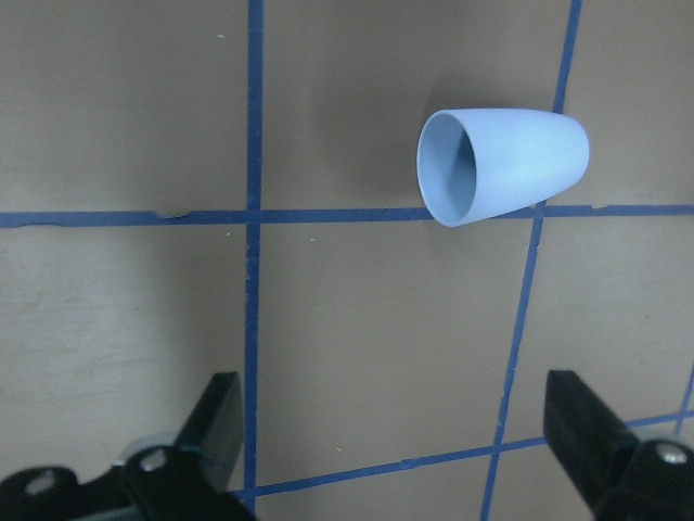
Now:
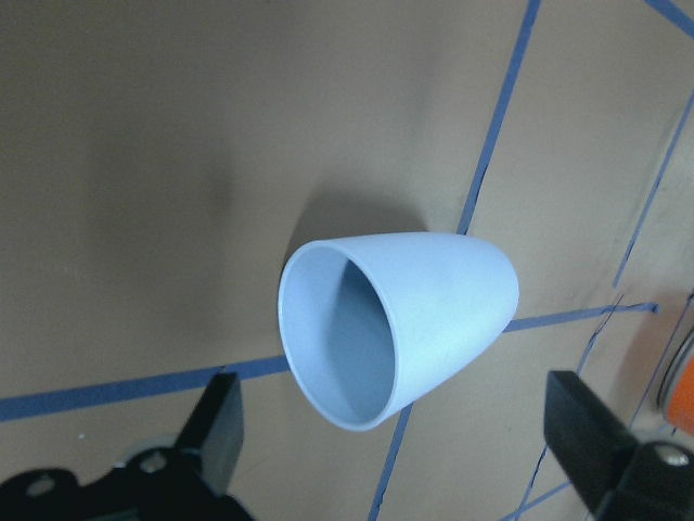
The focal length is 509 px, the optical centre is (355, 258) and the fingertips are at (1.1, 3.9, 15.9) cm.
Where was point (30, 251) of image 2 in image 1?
[285, 128]
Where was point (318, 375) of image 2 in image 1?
[441, 201]
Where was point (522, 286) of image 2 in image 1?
[627, 167]
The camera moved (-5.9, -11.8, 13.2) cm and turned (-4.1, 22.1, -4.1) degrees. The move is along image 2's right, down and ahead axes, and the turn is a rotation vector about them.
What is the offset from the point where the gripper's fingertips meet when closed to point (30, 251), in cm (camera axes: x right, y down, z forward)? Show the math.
Match in image 1: (285, 128)
Lens distortion: small
With the camera's turn undone = (285, 128) rotated by (4.1, -22.1, 4.1) degrees = (71, 53)
Parallax in y = 53 − 251 = -198 px
Pixels from centre = 53 − 258 = -205 px
Depth = (focal length × move down − pixels from centre × move ahead) / parallax = (509 × (-11.8) − (-205) × 13.2) / (-198) = (-6006.2 − (-2706)) / (-198) = -3300.2 / (-198) = 16.7 cm
Right of the camera = (x − centre x) × depth / focal length = (30 − 355) × 16.7 / 509 = -10.7 cm
Down from the camera = (y − centre y) × depth / focal length = (251 − 258) × 16.7 / 509 = -0.2 cm
Offset = (right, down, depth) − fingertips = (-10.7, -0.2, 16.7) − (1.1, 3.9, 15.9) = (-11.8, -4.1, 0.8) cm
Between the fingers? no
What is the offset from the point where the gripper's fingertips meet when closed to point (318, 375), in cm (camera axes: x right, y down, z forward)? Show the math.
Match in image 1: (441, 201)
Lens distortion: small
With the camera's turn undone = (441, 201) rotated by (4.1, -22.1, 4.1) degrees = (247, 162)
Parallax in y = 162 − 375 = -213 px
Pixels from centre = 162 − 258 = -96 px
Depth = (focal length × move down − pixels from centre × move ahead) / parallax = (509 × (-11.8) − (-96) × 13.2) / (-213) = (-6006.2 − (-1267.2)) / (-213) = -4739 / (-213) = 22.2 cm
Right of the camera = (x − centre x) × depth / focal length = (318 − 355) × 22.2 / 509 = -1.6 cm
Down from the camera = (y − centre y) × depth / focal length = (375 − 258) × 22.2 / 509 = 5.1 cm
Offset = (right, down, depth) − fingertips = (-1.6, 5.1, 22.2) − (1.1, 3.9, 15.9) = (-2.7, 1.2, 6.3) cm
Between the fingers? no
